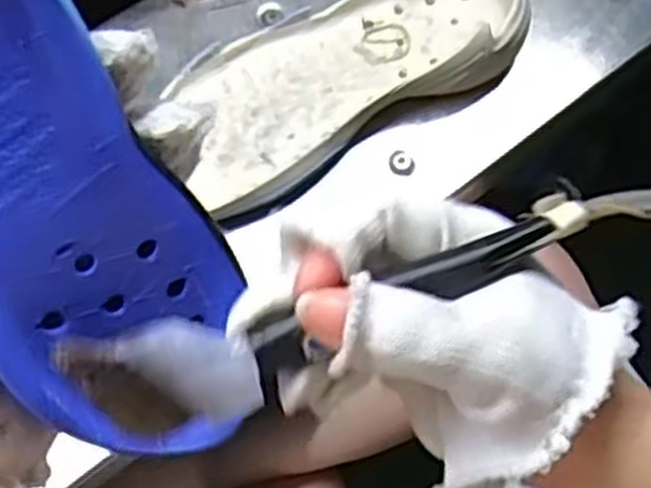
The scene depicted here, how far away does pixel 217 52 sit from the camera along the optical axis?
57.6 cm

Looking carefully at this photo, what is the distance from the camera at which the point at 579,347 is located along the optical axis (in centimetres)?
27.2

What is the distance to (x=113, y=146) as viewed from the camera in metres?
0.267

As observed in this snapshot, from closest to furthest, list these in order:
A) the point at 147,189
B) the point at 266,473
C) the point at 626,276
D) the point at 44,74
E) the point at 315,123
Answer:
the point at 44,74
the point at 147,189
the point at 315,123
the point at 266,473
the point at 626,276

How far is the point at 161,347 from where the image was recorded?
26.6 cm

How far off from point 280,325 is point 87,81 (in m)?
0.088

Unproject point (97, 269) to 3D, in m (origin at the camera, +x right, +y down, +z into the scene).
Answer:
(-0.068, 0.008, 0.280)

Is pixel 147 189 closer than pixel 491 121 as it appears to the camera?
Yes

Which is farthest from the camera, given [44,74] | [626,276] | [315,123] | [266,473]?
[626,276]

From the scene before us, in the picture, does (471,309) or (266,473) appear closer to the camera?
(471,309)

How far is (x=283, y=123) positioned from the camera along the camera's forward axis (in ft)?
1.862

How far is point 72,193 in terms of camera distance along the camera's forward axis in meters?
0.266

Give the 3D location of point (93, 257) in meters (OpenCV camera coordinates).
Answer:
(-0.069, 0.004, 0.278)

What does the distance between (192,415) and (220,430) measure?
1.1 centimetres

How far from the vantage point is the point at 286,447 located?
707 millimetres

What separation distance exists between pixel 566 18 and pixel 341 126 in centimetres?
19.3

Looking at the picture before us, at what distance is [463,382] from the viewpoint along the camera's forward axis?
0.854ft

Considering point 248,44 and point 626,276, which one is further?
point 626,276

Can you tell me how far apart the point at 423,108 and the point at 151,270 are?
338 mm

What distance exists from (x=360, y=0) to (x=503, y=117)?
12.1cm

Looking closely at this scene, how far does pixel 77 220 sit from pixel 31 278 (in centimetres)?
2.1

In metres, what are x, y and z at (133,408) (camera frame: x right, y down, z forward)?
(-0.055, 0.048, 0.267)

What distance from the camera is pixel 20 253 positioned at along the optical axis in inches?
10.40
